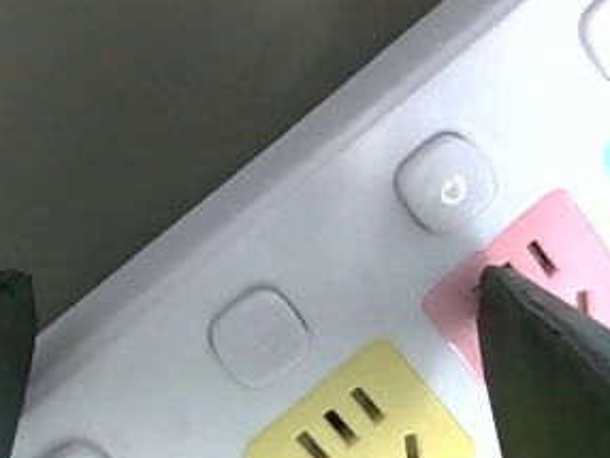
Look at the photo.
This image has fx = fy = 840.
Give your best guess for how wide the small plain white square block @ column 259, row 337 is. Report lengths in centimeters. 1.4 centimeters
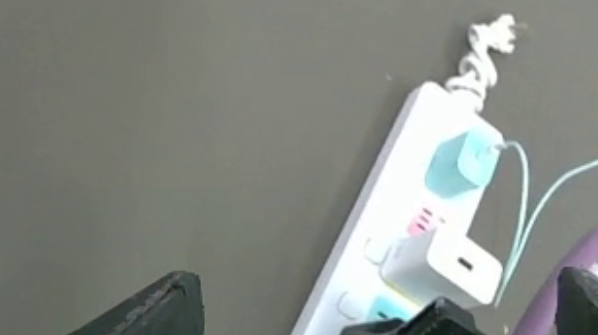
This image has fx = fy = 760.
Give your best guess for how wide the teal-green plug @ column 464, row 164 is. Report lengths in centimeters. 4.1 centimeters
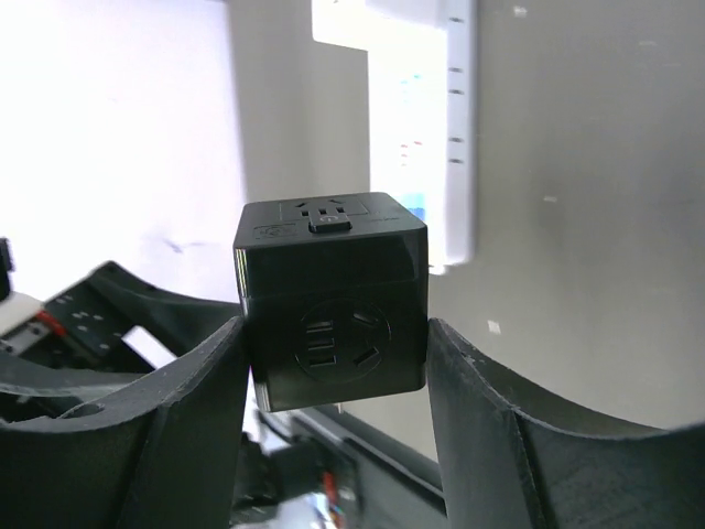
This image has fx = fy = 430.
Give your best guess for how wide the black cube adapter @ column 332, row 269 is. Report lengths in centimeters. 5.6 centimeters
